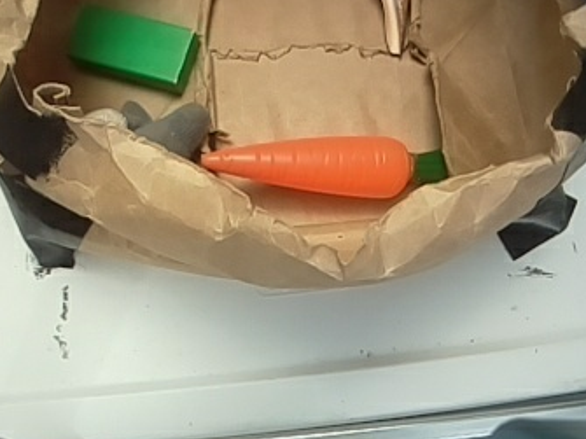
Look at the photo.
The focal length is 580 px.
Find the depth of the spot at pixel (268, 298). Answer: 0.28 metres.
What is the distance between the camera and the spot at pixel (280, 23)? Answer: 0.31 metres.
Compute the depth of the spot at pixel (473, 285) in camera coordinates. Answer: 0.29 metres.
